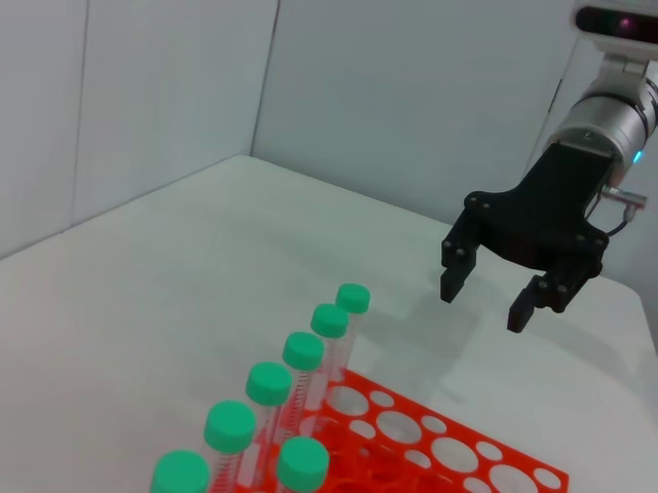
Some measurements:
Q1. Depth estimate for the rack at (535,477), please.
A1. 37.6 cm

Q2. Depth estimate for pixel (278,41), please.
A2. 86.9 cm

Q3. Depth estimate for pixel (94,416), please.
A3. 40.2 cm

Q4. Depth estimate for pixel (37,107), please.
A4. 51.1 cm

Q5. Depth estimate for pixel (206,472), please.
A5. 23.2 cm

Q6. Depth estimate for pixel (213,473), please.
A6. 26.4 cm

